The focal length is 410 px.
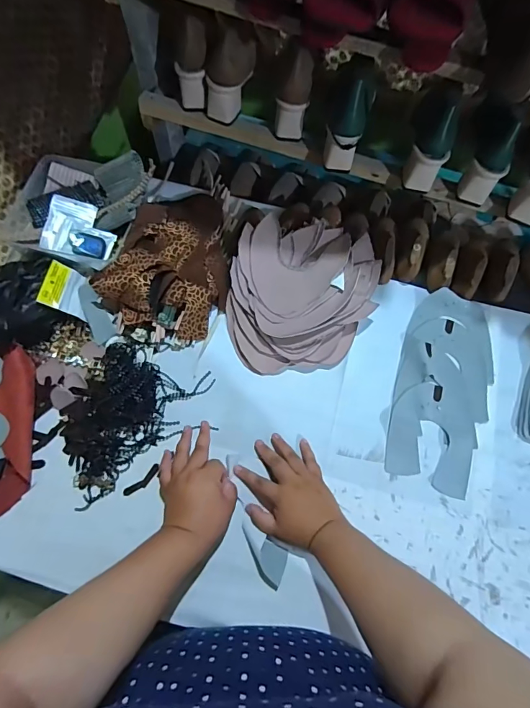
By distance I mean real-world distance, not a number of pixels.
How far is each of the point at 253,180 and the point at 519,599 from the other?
86.3 cm

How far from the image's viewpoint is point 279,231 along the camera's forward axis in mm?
693

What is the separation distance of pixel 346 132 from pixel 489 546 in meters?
0.635

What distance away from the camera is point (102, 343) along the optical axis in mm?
636

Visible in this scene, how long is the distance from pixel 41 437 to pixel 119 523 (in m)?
0.174

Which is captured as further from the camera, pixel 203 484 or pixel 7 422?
pixel 7 422

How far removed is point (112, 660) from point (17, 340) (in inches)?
17.69

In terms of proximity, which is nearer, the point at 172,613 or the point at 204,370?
the point at 172,613

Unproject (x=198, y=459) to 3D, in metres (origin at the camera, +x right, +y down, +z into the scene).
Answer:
(-0.091, 0.145, 0.558)

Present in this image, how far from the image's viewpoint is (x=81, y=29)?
0.803 m

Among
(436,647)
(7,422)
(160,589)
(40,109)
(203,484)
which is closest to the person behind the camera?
(436,647)

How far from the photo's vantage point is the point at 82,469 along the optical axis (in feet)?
1.926

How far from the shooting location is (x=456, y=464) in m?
0.618

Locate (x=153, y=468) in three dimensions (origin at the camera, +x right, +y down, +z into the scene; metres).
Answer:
(-0.163, 0.168, 0.595)

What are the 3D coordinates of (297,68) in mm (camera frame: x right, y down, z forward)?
(47, -423, 603)

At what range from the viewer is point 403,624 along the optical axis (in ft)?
1.169

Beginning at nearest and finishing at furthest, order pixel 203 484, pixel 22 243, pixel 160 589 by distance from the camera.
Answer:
1. pixel 160 589
2. pixel 203 484
3. pixel 22 243

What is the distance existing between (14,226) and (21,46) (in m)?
0.303

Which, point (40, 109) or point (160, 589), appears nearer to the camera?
point (160, 589)

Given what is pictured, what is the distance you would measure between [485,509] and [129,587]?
0.496m

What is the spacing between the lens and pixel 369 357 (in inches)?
26.63

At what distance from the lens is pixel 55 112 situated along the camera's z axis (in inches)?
31.67

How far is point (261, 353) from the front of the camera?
0.657m
